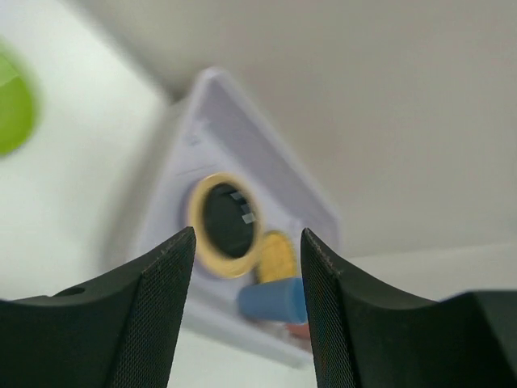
Is the green plate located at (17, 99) at a distance of less than 200 mm from the tips of the gripper fingers?
a. No
b. Yes
a
